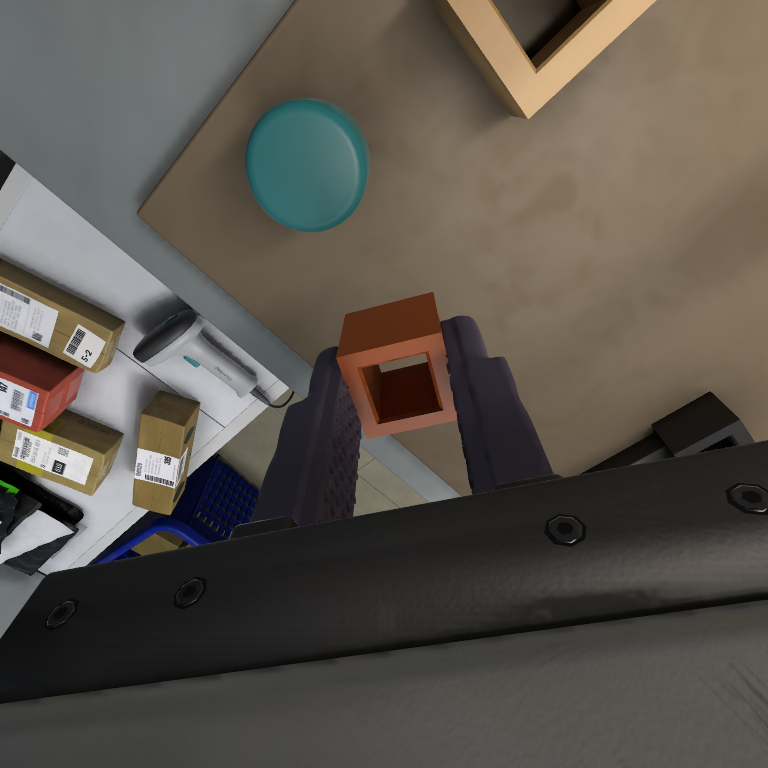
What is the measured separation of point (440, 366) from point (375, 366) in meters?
0.032

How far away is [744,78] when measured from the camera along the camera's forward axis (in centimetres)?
18.0

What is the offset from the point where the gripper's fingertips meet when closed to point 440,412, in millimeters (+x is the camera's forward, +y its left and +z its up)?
(-12, -12, -17)

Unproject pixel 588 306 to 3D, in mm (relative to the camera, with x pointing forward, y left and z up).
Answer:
(230, -100, 38)

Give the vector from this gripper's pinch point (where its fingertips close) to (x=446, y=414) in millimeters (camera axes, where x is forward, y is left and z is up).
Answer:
(-11, -13, -17)

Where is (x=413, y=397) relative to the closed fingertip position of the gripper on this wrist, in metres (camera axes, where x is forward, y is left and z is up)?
(-0.004, -0.004, -0.013)

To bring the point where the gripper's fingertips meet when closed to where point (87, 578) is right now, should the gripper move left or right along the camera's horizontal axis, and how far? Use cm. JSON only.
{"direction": "left", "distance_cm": 5.1}

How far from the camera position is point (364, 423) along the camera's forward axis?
143mm

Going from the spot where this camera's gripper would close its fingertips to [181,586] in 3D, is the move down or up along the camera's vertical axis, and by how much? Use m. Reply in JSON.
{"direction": "down", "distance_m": 0.037}

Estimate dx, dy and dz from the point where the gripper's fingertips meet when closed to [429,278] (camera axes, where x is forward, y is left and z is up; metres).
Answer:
(0.072, -0.016, 0.042)

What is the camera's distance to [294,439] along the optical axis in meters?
0.112

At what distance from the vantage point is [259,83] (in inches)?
7.26

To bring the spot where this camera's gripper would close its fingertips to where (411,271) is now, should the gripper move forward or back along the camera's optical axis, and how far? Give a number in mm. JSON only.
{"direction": "forward", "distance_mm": 70}

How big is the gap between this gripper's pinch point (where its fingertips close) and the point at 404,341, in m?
0.024

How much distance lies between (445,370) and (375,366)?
33 millimetres

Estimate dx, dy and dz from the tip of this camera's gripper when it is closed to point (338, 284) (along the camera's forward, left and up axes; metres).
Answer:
(0.074, 0.027, 0.040)

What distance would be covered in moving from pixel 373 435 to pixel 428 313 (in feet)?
0.134

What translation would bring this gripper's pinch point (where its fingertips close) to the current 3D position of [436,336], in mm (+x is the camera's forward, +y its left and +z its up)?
(-25, -9, 5)

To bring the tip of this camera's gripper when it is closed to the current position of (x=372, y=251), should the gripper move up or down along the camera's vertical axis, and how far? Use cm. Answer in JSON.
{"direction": "up", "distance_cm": 5.3}

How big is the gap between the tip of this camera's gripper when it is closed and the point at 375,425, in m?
0.024
